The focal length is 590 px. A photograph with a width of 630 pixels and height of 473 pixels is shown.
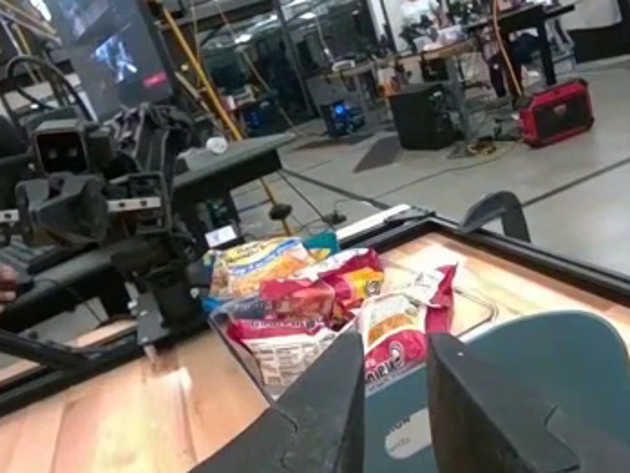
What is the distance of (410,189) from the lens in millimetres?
4066

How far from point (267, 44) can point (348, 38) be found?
0.739 metres

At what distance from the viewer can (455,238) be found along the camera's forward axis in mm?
772

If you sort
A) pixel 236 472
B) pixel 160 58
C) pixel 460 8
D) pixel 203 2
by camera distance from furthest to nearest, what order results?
pixel 203 2 > pixel 460 8 > pixel 160 58 > pixel 236 472

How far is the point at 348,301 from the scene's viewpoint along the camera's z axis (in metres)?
0.466

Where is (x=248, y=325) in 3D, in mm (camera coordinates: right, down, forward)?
(-50, 69, 456)

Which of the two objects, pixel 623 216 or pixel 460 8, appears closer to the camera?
pixel 623 216

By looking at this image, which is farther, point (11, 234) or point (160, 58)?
point (160, 58)

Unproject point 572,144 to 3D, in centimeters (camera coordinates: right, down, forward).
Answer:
(172.3, -61.6, 382.5)

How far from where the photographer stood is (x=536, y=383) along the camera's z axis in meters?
0.301

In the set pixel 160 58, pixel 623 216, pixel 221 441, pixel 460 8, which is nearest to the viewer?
pixel 221 441

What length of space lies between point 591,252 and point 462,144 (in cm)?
249.4

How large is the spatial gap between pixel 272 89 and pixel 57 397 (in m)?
4.953

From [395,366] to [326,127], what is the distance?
538.2cm

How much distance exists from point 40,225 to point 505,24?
4324 mm

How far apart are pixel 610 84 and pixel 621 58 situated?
0.321m

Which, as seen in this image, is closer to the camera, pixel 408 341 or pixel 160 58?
pixel 408 341

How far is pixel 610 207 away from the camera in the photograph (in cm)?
270.8

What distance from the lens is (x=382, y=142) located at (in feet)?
18.188

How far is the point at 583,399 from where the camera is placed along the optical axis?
290 millimetres

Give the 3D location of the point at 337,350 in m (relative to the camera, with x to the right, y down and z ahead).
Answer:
(0.004, 0.019, 0.095)

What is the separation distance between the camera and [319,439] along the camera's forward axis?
0.065 metres

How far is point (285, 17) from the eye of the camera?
17.278 feet
